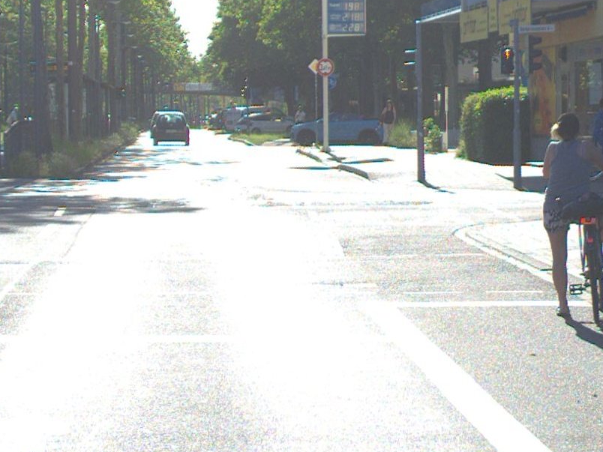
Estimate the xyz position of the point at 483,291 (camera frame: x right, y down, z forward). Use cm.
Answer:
(154, 55, 2169)

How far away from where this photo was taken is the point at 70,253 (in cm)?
2681

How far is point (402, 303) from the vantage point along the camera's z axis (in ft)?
66.5

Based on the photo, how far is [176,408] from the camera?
1343 centimetres

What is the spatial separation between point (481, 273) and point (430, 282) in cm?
96

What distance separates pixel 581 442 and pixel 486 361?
370cm

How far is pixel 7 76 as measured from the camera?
186ft

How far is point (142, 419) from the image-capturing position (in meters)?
13.1

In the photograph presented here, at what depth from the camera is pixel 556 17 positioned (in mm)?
52907

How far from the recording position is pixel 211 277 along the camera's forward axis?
76.3 ft

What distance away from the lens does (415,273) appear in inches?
926

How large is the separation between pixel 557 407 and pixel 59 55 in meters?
51.6

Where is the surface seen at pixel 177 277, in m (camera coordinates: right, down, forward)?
(-1.12, 0.47, 23.39)

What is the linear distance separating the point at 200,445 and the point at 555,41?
42.0 metres

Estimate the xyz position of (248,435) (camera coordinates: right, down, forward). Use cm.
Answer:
(-25, 100, 1239)

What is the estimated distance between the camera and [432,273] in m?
23.4
